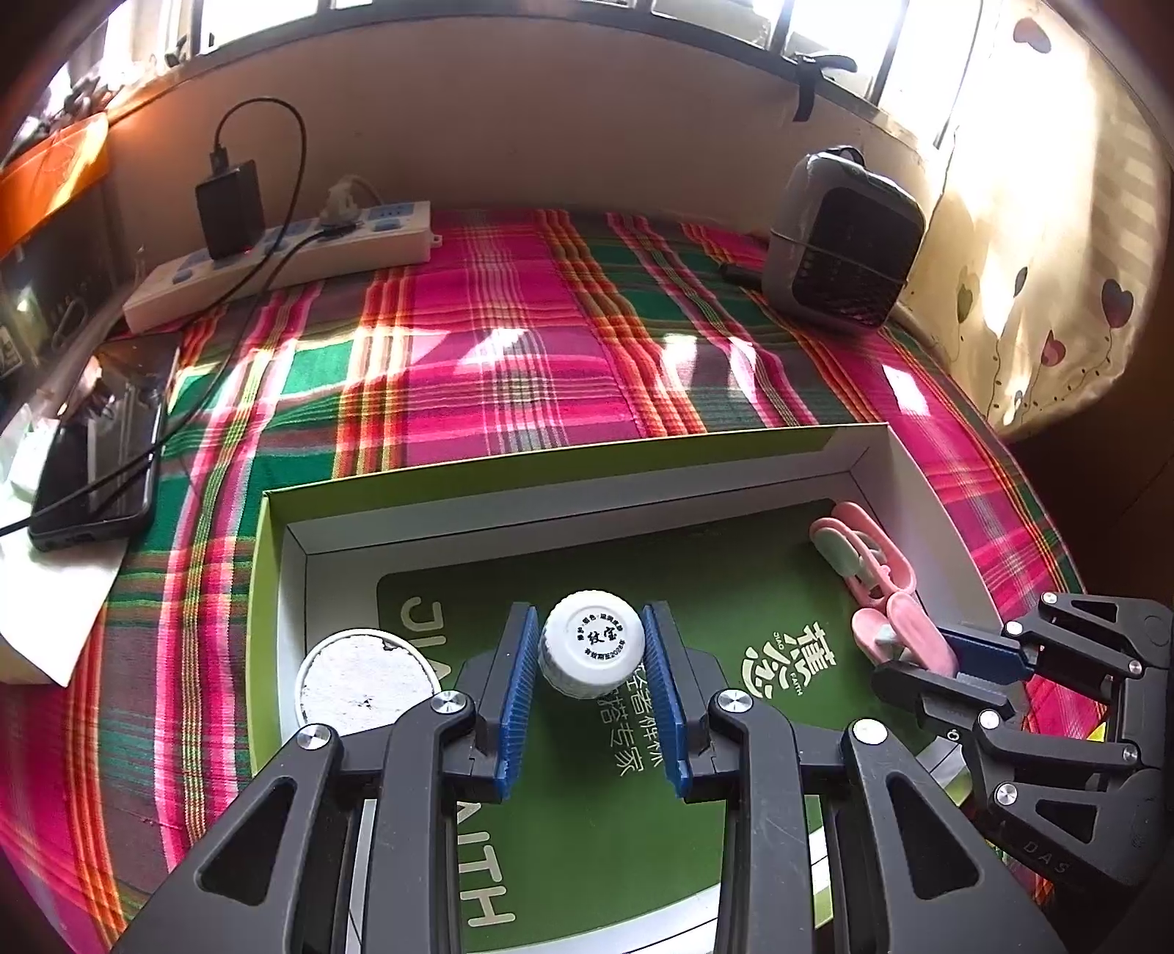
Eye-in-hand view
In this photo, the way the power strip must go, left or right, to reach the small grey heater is right.
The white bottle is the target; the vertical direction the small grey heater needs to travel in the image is down.
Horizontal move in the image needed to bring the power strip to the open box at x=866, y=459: right.
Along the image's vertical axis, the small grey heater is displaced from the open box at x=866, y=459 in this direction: up.
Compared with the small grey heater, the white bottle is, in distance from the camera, closer.
